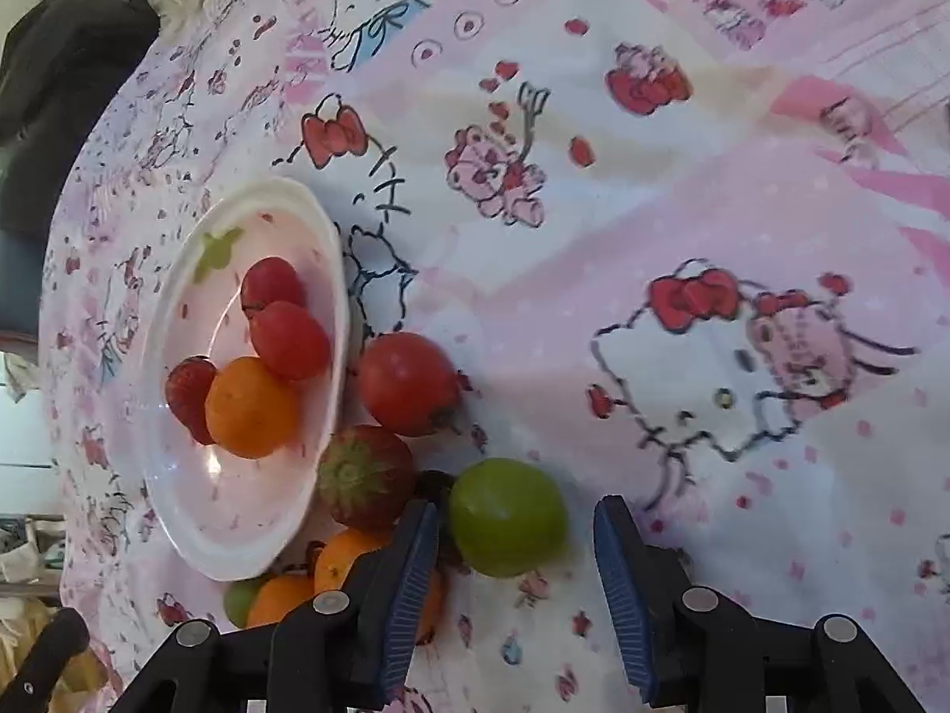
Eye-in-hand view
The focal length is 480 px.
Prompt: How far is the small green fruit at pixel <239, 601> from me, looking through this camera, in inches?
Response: It's about 7.0 in away.

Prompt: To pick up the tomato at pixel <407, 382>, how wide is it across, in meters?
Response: Approximately 0.032 m.

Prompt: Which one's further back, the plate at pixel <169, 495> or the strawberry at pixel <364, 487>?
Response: The plate, by depth.

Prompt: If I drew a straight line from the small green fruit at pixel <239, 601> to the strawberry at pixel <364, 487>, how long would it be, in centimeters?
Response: 11.7 cm

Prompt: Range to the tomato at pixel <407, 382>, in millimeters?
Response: Around 137 mm.

